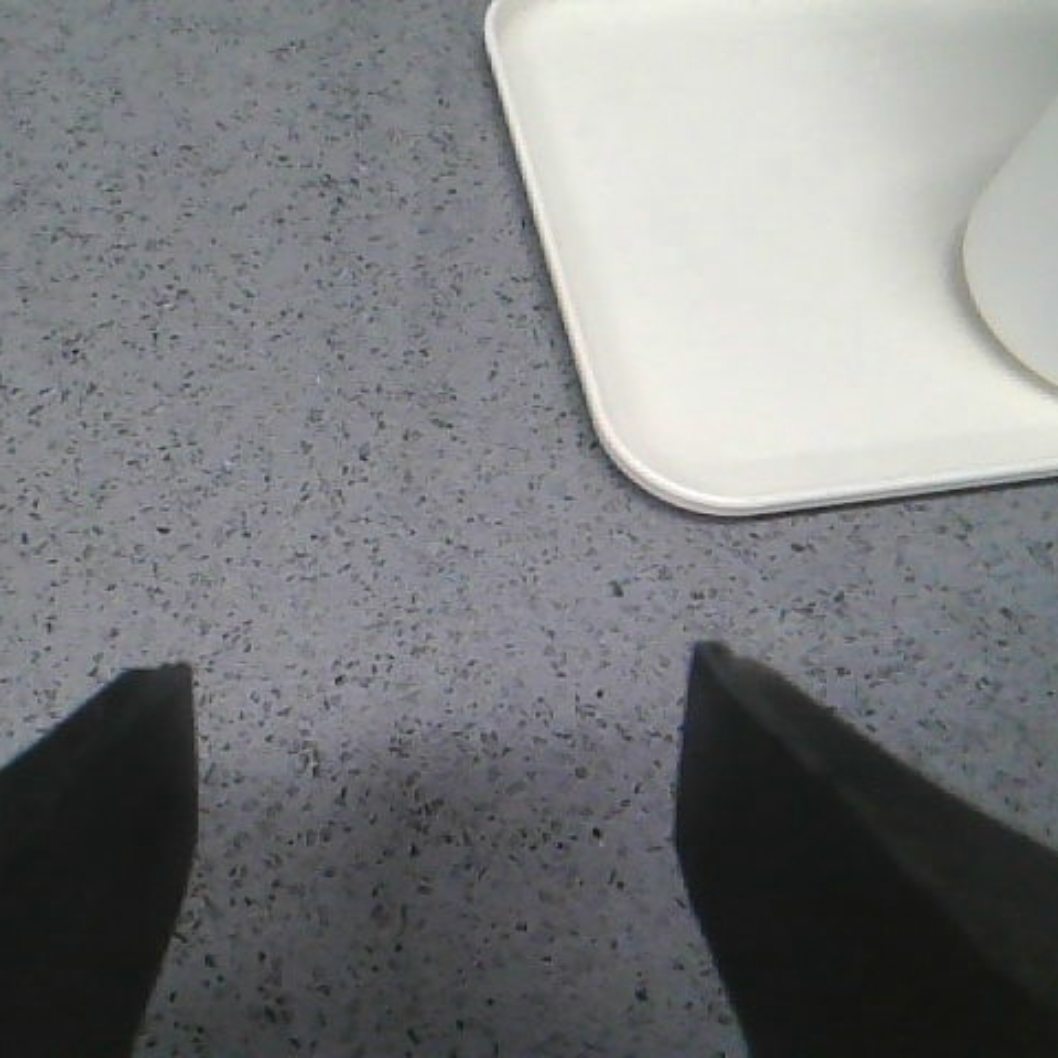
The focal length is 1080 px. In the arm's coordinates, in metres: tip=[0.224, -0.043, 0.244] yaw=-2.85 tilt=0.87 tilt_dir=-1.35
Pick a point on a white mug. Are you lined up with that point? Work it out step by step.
White mug: at (1052, 243)
Where the gripper would land, going straight down: (367, 939)
Offset right in the picture ≈ 0.155 m
Offset up in the picture ≈ 0.153 m
Picture right, in the arm's axes = (cos(yaw), sin(yaw)) = (cos(-2.85), sin(-2.85)) = (-0.958, -0.287)
Picture up, in the arm's axes = (-sin(yaw), cos(yaw)) = (0.287, -0.958)
Move = offset right × picture right + offset up × picture up = 0.155 × (-0.958, -0.287) + 0.153 × (0.287, -0.958) = (-0.105, -0.191) m
New position = tip + move = (0.224, -0.043) + (-0.105, -0.191) = (0.119, -0.234) m
Distance to move = √((-0.105)² + (-0.191)²) = 0.218 m
Lined up (within 0.02 m)? 0.218 ≥ 0.02, so no
